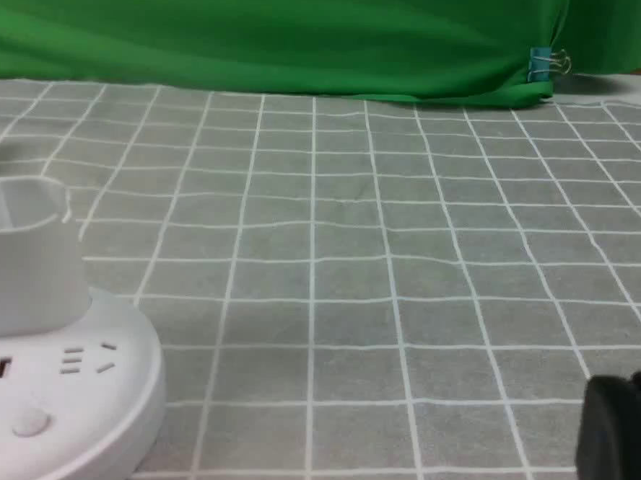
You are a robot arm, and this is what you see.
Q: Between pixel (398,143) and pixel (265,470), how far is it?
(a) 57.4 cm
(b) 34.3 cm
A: b
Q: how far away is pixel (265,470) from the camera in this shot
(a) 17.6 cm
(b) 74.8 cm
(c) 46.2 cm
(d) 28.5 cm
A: d
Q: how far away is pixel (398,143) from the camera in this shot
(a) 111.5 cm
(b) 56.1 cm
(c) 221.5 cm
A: b
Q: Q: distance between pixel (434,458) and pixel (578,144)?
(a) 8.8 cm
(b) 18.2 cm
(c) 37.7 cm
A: c
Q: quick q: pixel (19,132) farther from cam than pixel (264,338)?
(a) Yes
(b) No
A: a
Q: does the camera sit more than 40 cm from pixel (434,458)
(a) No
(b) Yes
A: a
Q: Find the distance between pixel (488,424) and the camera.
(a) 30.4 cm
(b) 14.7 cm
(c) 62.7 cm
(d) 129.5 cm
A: a
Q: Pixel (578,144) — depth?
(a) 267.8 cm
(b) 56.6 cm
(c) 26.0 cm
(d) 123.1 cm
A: b
